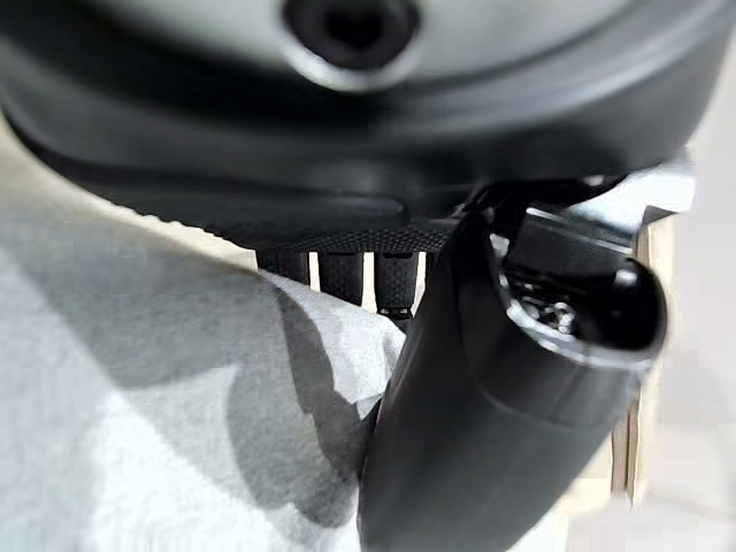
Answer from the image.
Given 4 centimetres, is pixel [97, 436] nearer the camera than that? No
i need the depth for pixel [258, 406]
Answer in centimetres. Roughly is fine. 10
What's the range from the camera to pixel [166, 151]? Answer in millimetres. 61
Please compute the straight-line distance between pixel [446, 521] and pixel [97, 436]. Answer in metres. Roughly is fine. 0.09
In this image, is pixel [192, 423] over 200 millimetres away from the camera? No
